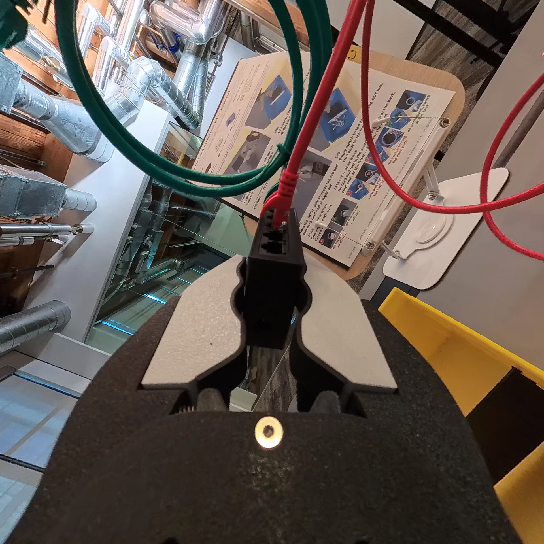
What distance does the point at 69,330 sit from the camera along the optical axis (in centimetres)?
282.4

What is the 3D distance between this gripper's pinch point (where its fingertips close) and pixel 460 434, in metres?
0.11

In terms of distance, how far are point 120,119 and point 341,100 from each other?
109.29 inches

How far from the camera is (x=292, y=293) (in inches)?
4.04

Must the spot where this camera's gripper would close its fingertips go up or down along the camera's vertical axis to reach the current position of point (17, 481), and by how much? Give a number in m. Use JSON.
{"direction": "down", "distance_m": 1.717}

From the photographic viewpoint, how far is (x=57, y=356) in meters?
2.75

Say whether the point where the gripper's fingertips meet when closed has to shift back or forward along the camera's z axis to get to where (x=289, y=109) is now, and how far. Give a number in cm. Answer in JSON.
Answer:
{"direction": "forward", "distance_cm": 25.8}

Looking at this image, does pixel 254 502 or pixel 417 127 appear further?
pixel 417 127

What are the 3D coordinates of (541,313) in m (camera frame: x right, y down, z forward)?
(0.282, 0.043, 0.239)

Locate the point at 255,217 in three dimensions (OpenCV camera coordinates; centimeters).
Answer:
(-3.0, -9.9, 41.4)

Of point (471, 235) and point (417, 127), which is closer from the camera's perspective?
point (417, 127)

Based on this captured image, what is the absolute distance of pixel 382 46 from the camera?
3.89 m

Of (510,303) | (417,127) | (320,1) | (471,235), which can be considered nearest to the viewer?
(320,1)

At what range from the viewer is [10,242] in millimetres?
1998

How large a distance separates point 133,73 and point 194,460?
3.08 meters

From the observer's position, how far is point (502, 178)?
0.35m

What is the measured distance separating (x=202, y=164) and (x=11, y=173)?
209.0cm

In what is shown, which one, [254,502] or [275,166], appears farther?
[275,166]

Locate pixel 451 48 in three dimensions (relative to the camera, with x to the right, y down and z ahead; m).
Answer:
(2.030, -2.533, 2.582)

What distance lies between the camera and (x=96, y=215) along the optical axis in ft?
8.44

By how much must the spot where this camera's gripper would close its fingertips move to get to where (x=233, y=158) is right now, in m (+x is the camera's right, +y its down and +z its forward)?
(-0.075, -0.213, 0.303)

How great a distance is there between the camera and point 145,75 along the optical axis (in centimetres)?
216.3

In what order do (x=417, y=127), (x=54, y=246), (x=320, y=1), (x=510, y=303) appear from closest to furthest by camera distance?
(x=320, y=1)
(x=510, y=303)
(x=417, y=127)
(x=54, y=246)

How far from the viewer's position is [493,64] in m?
1.42

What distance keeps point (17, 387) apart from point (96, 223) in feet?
6.37

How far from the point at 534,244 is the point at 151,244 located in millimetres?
4694

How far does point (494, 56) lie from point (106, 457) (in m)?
2.35
